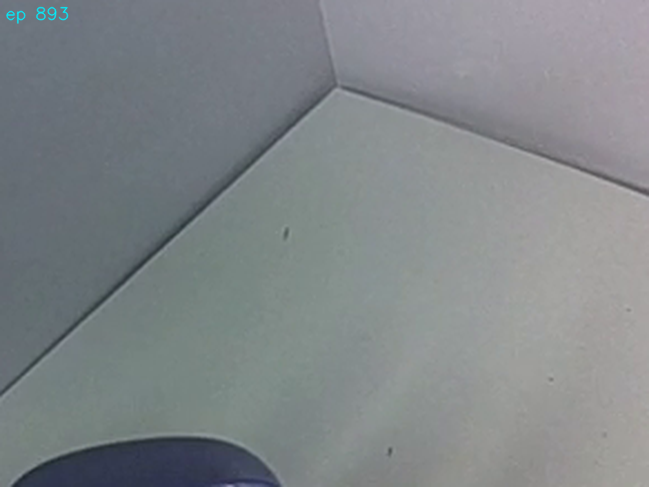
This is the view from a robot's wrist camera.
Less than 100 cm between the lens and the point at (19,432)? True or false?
True
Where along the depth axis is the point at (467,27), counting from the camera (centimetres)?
The point at (467,27) lies at roughly 67.5 cm from the camera.
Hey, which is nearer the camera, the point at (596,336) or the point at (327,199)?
Of the point at (596,336) and the point at (327,199), the camera is closer to the point at (596,336).
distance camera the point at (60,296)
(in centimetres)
The distance from the camera to the point at (60,296) is 62.2 cm.
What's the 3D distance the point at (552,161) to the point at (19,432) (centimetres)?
The real-world distance between the point at (552,161) and the point at (19,432) is approximately 52.5 cm.
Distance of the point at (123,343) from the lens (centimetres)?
The camera depth at the point at (123,343) is 62.2 cm.
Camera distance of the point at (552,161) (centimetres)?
The camera depth at the point at (552,161) is 69.0 cm.
